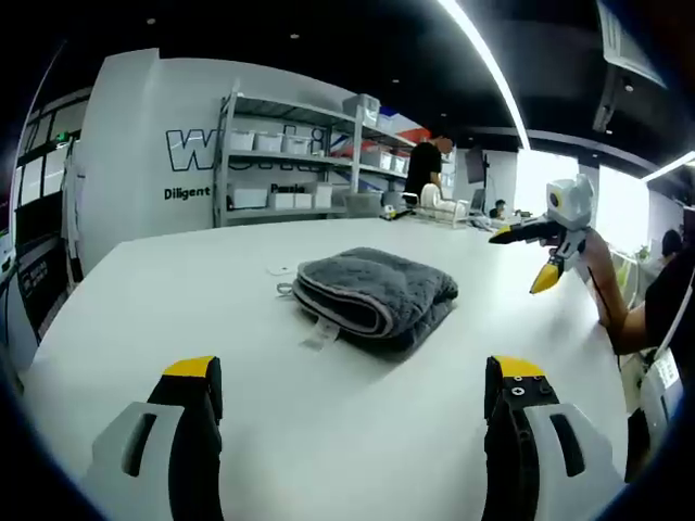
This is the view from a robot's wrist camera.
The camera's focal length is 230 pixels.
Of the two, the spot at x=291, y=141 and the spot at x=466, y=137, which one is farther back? Of the spot at x=291, y=141 and the spot at x=466, y=137, the more remote from the camera is the spot at x=466, y=137.
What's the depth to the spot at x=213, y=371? The distance between the camera and the spot at x=213, y=371 comes out to 0.09 metres.
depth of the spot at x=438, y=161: Along the camera's viewing axis, the spot at x=438, y=161 is 1.93 metres out.
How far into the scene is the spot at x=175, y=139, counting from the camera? From the viewpoint of this photo, the spot at x=175, y=139 is 1.60 metres away.
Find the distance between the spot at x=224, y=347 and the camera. In camera coordinates, the spot at x=224, y=347 has a depth of 0.20 metres.
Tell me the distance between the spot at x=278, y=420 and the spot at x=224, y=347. The vector from the spot at x=278, y=420 to the spot at x=224, y=347 has a length of 0.10 metres.
